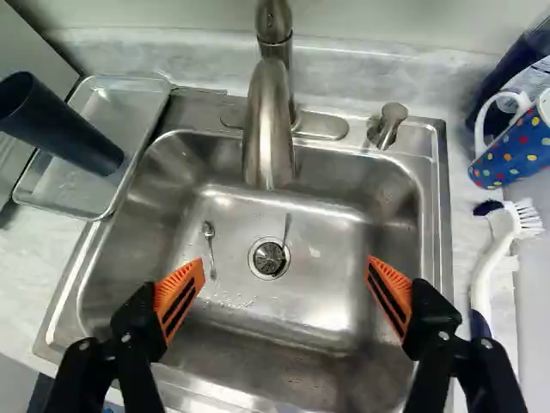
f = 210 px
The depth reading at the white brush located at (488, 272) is 298mm.
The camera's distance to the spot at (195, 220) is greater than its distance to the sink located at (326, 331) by 119mm.
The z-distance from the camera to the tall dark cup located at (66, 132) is 305mm.
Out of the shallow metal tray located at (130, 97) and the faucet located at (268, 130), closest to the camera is the faucet.
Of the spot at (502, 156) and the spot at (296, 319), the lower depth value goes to the spot at (502, 156).
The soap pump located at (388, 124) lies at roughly 341mm from the camera.
